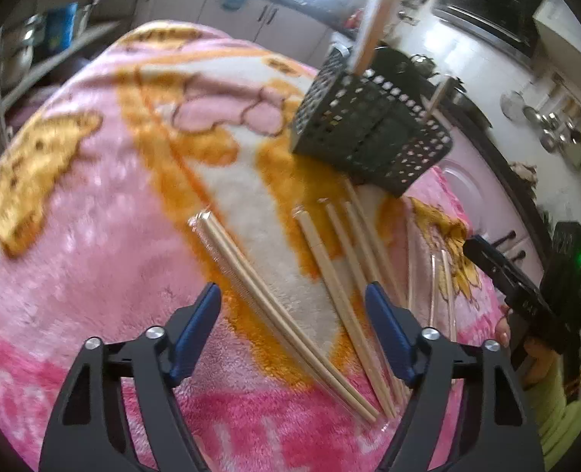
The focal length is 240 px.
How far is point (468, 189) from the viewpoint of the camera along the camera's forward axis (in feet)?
1.662

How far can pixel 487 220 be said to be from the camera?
1.497 ft

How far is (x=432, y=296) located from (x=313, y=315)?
166 millimetres

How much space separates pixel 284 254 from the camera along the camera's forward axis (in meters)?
0.170

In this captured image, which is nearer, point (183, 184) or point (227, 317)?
point (227, 317)

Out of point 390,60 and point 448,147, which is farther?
point 448,147

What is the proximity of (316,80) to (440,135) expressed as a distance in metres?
0.175

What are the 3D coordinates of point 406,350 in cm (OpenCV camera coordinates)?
(3.7, 3.8, 6.4)

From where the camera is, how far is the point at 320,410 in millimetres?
118

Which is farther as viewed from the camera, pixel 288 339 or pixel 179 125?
pixel 179 125

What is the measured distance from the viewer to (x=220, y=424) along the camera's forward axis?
0.300 feet

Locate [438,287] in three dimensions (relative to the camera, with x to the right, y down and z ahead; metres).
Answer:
(0.186, 0.066, 0.249)

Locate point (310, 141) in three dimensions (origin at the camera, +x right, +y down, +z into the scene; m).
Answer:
(0.021, -0.099, 0.234)

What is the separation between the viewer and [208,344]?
0.114 m

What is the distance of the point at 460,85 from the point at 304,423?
144.4 cm

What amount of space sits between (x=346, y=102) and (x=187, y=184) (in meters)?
0.161

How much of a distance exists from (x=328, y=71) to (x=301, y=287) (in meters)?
0.207

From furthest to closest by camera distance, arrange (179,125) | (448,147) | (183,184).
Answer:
(448,147), (179,125), (183,184)

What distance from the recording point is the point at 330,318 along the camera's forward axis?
16.1 cm

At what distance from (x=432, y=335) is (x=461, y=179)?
66.4 centimetres

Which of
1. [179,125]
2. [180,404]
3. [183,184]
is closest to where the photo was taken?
[180,404]

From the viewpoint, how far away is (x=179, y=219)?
14.4 cm

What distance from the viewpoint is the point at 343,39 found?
0.988 m
